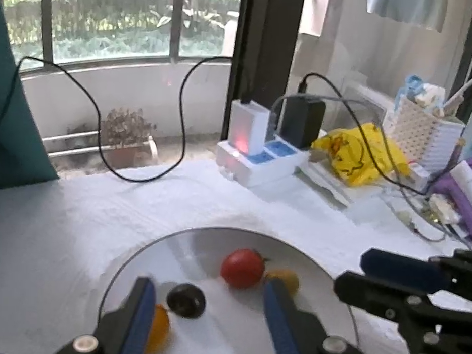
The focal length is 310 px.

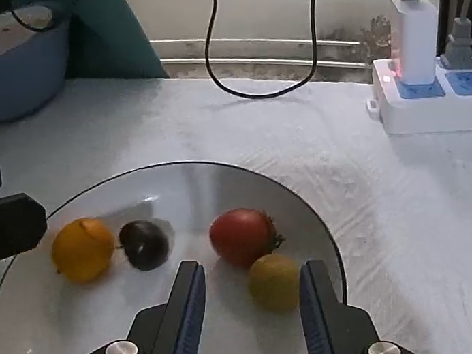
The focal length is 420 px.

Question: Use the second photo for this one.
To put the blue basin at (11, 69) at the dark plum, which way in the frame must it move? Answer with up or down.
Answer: down

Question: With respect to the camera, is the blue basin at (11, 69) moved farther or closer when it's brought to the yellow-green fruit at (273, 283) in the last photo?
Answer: closer

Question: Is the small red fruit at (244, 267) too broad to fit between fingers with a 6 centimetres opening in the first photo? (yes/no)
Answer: no

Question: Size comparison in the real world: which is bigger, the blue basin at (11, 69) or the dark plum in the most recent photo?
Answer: blue basin

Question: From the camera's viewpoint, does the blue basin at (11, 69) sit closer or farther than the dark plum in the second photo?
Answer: farther

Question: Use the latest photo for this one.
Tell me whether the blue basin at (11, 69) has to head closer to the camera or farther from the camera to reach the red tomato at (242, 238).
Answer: closer

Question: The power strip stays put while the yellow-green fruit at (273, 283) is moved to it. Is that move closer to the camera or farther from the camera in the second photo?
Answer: farther

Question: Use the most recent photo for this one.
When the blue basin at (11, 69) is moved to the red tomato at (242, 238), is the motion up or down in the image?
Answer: down

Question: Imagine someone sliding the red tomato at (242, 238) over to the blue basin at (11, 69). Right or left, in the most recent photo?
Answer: left

